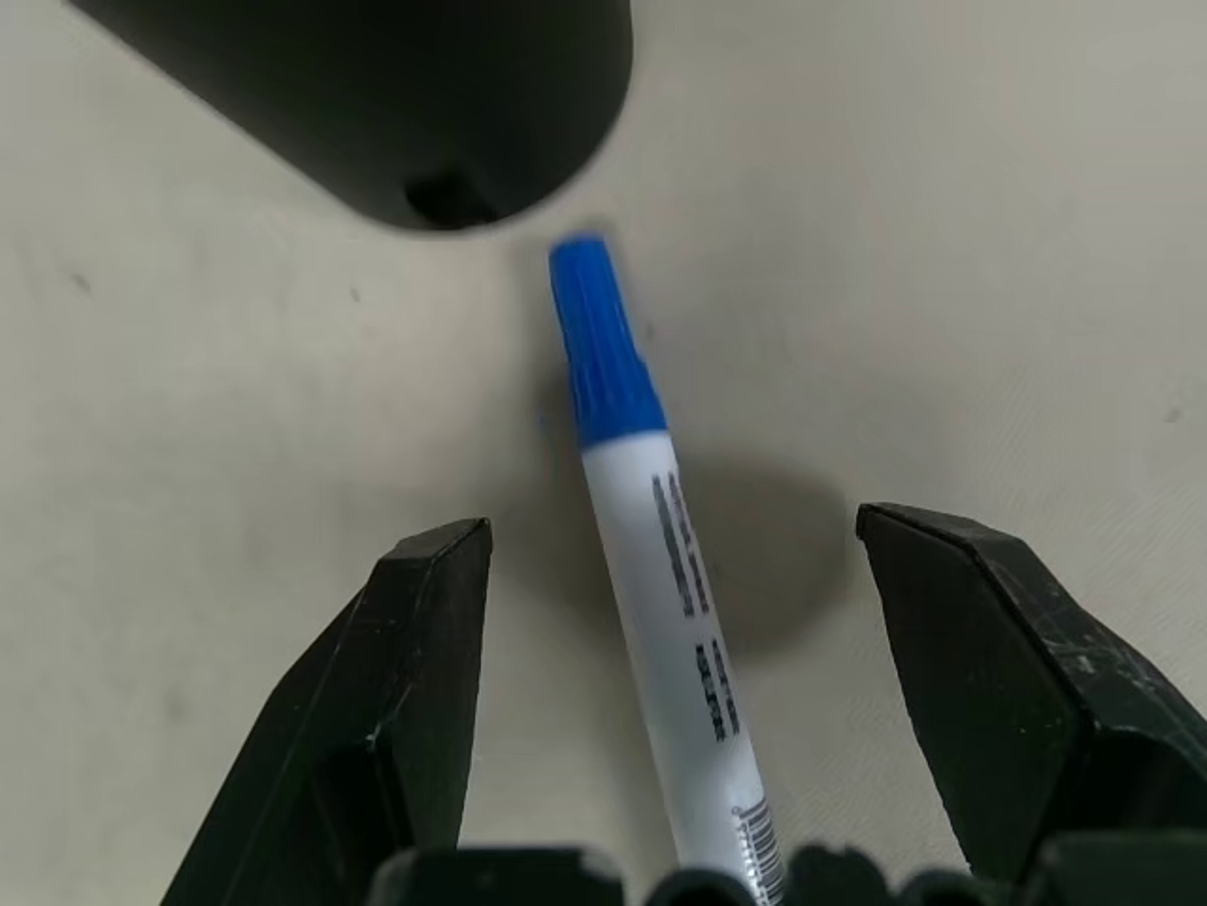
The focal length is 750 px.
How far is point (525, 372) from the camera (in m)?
0.13
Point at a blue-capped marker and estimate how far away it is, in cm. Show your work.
Location: (698, 727)
Endpoints: (612, 586), (702, 563)
Span in pixels = √((702 − 612)² + (586 − 563)²) = 93 px
Physical span ≈ 1.4 cm
Depth = focal length × physical span ÷ span in pixels = 750 × 1.4 ÷ 93 = 11.3 cm
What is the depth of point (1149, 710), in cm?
6.1
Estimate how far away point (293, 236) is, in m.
0.14
